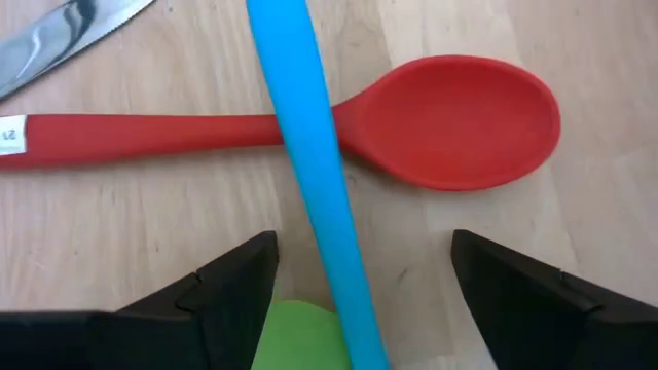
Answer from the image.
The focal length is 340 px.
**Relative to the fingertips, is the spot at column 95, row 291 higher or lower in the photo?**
lower

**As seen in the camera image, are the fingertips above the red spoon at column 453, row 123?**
no

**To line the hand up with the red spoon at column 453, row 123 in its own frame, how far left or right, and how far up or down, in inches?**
right: 1.1 in and up: 1.5 in

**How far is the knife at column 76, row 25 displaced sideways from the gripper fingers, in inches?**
left: 4.1 in

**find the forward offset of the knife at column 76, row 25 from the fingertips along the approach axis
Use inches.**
approximately 1.6 in

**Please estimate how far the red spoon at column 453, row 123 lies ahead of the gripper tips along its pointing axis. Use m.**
approximately 0.011 m

